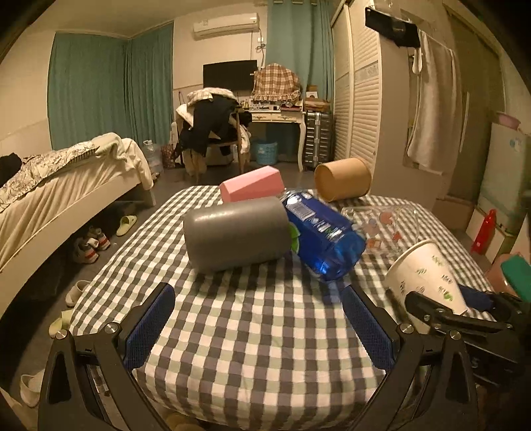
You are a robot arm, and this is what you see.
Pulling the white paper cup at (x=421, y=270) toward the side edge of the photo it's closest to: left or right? right
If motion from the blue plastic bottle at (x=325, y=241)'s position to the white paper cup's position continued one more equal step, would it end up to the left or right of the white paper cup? right
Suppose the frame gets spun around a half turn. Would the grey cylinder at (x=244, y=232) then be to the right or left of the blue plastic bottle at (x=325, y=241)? right
